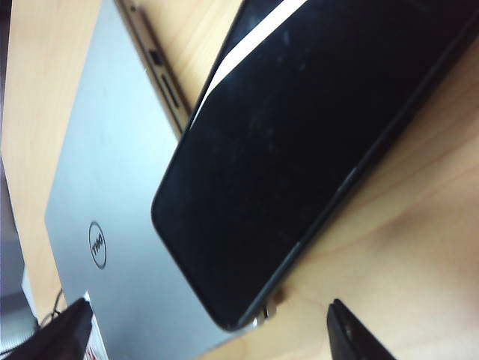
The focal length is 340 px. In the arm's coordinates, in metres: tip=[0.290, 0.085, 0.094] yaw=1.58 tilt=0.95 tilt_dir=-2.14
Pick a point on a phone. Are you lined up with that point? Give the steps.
Phone: at (313, 88)
Spot straight below the gripper: (342, 266)
Error right in the image: about -0.006 m
Error up in the image: about 0.068 m
Image right, in the arm's axes = (cos(yaw), sin(yaw)) = (cos(1.58), sin(1.58)) = (-0.009, 1.000)
Image up, in the arm's axes = (-sin(yaw), cos(yaw)) = (-1.000, -0.009)
Move = error right * image right + error up * image up = -0.006 * (-0.009, 1.000) + 0.068 * (-1.000, -0.009) = (-0.068, -0.007) m
New position = tip + move = (0.290, 0.085) + (-0.068, -0.007) = (0.222, 0.078) m
Length of the move = sqrt((-0.068)^2 + (-0.007)^2) = 0.068 m
Lined up (within 0.02 m)? 0.068 >= 0.02, so no
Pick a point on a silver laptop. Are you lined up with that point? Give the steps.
Silver laptop: at (110, 253)
Spot straight below the gripper: (342, 266)
Error right in the image: about -0.199 m
Error up in the image: about -0.041 m, ignoring height (the point only appears above the landing spot because of the viewpoint)
Image right, in the arm's axes = (cos(yaw), sin(yaw)) = (cos(1.58), sin(1.58)) = (-0.009, 1.000)
Image up, in the arm's axes = (-sin(yaw), cos(yaw)) = (-1.000, -0.009)
Move = error right * image right + error up * image up = -0.199 * (-0.009, 1.000) + (-0.041) * (-1.000, -0.009) = (0.043, -0.199) m
New position = tip + move = (0.290, 0.085) + (0.043, -0.199) = (0.333, -0.114) m
Length of the move = sqrt(0.043^2 + (-0.199)^2) = 0.204 m
Lined up (within 0.02 m)? 0.204 >= 0.02, so no
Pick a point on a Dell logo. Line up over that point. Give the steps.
Dell logo: at (95, 234)
Spot straight below the gripper: (342, 266)
Error right in the image: about -0.231 m
Error up in the image: about -0.032 m, ignoring height (the point only appears above the landing spot because of the viewpoint)
Image right, in the arm's axes = (cos(yaw), sin(yaw)) = (cos(1.58), sin(1.58)) = (-0.009, 1.000)
Image up, in the arm's axes = (-sin(yaw), cos(yaw)) = (-1.000, -0.009)
Move = error right * image right + error up * image up = -0.231 * (-0.009, 1.000) + (-0.032) * (-1.000, -0.009) = (0.034, -0.231) m
New position = tip + move = (0.290, 0.085) + (0.034, -0.231) = (0.324, -0.146) m
Length of the move = sqrt(0.034^2 + (-0.231)^2) = 0.233 m
Lined up already (within 0.02 m)? 0.233 >= 0.02, so no
